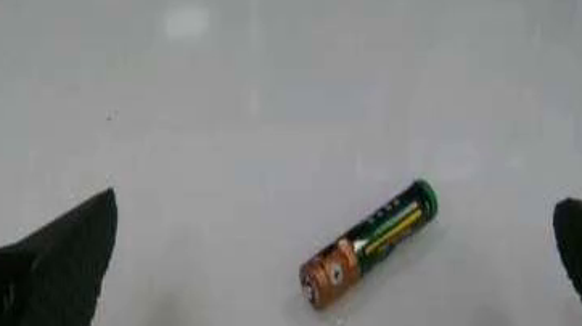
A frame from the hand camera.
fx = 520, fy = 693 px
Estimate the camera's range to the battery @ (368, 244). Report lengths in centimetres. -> I'd estimate 13.3 cm.
